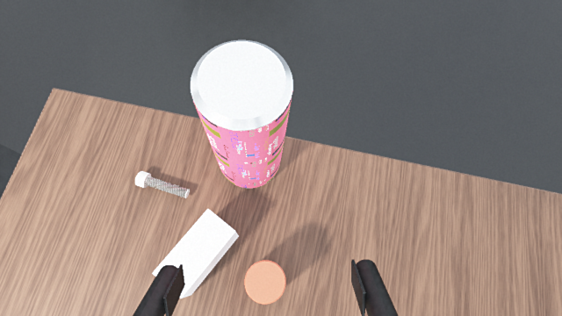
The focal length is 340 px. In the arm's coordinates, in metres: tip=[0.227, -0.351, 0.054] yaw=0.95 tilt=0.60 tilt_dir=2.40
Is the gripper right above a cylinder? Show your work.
Cylinder: pixel (265, 282)
Going straight down, the gripper lands at: (265, 271)
Gap right in the picture ~ 0.000 m
Gap up in the picture ~ -0.007 m
Picture right, in the arm's axes = (cos(yaw), sin(yaw)) = (cos(0.95), sin(0.95)) = (0.582, 0.813)
Picture up, in the arm's axes = (-sin(yaw), cos(yaw)) = (-0.813, 0.582)
Move = gap right * picture right + gap up * picture up = 0.000 * (0.582, 0.813) + (-0.007) * (-0.813, 0.582) = (0.006, -0.004) m
Goal = tip + move = (0.227, -0.351) + (0.006, -0.004) = (0.233, -0.355) m
Length of the move = sqrt(0.006**2 + (-0.004)**2) = 0.007 m
Lined up (within 0.02 m)? 0.007 < 0.02, so yes
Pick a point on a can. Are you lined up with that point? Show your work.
Can: pixel (244, 108)
Going straight down, the gripper lands at: (265, 271)
Gap right in the picture ~ -0.011 m
Gap up in the picture ~ 0.077 m
Picture right, in the arm's axes = (cos(yaw), sin(yaw)) = (cos(0.95), sin(0.95)) = (0.582, 0.813)
Picture up, in the arm's axes = (-sin(yaw), cos(yaw)) = (-0.813, 0.582)
Move = gap right * picture right + gap up * picture up = -0.011 * (0.582, 0.813) + 0.077 * (-0.813, 0.582) = (-0.069, 0.036) m
Goal = tip + move = (0.227, -0.351) + (-0.069, 0.036) = (0.158, -0.315) m
Length of the move = sqrt((-0.069)**2 + 0.036**2) = 0.078 m
Lined up (within 0.02 m)? 0.078 >= 0.02, so no
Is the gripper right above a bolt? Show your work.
Bolt: pixel (160, 184)
Going straight down, the gripper lands at: (265, 271)
Gap right in the picture ~ -0.085 m
Gap up in the picture ~ 0.069 m
Picture right, in the arm's axes = (cos(yaw), sin(yaw)) = (cos(0.95), sin(0.95)) = (0.582, 0.813)
Picture up, in the arm's axes = (-sin(yaw), cos(yaw)) = (-0.813, 0.582)
Move = gap right * picture right + gap up * picture up = -0.085 * (0.582, 0.813) + 0.069 * (-0.813, 0.582) = (-0.106, -0.029) m
Goal = tip + move = (0.227, -0.351) + (-0.106, -0.029) = (0.121, -0.380) m
Length of the move = sqrt((-0.106)**2 + (-0.029)**2) = 0.110 m
Lined up (within 0.02 m)? 0.110 >= 0.02, so no
